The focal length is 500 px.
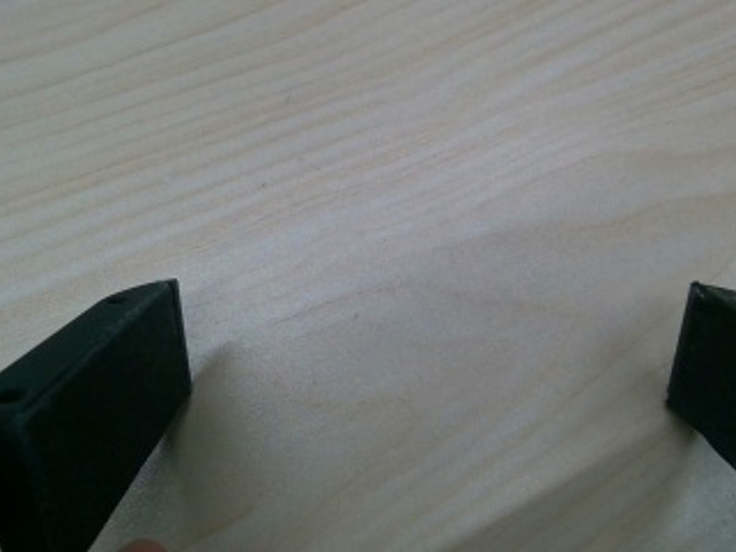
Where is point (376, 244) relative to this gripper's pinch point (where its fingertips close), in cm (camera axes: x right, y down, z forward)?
(-1.1, -1.5, 0.0)

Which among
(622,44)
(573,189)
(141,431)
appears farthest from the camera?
(622,44)

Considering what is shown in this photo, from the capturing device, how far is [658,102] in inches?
5.08

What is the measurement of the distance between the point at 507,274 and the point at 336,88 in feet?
0.227

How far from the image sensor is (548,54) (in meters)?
0.138

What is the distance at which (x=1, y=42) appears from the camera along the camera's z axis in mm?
149

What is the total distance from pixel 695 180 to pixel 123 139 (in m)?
0.144

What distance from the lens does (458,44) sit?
14.1 cm

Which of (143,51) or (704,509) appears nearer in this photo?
(704,509)

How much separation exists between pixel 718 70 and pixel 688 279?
0.224 ft

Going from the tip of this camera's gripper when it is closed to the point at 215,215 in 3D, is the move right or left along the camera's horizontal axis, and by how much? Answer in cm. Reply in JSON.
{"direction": "left", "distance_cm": 4.9}

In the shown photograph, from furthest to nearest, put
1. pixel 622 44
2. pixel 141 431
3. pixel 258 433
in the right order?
1. pixel 622 44
2. pixel 258 433
3. pixel 141 431

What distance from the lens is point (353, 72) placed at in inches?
5.43

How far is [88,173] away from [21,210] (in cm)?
1.7

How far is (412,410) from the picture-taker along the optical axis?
98 mm

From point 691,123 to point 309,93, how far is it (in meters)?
0.100

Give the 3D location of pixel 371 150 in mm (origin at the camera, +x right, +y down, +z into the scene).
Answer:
(1, -31, 126)

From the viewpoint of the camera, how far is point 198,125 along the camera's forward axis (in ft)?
0.433

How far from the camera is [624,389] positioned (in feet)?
0.319

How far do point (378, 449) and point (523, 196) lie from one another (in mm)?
67

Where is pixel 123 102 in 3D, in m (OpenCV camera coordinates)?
(-0.066, -0.047, 0.137)

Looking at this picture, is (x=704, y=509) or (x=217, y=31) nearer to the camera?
(x=704, y=509)

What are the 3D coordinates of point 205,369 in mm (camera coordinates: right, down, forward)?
(-33, 19, 103)

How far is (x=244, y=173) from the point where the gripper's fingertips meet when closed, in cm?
5.6

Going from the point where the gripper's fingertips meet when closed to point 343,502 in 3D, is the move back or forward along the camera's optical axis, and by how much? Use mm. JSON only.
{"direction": "back", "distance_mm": 22}

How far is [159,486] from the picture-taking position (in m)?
0.094
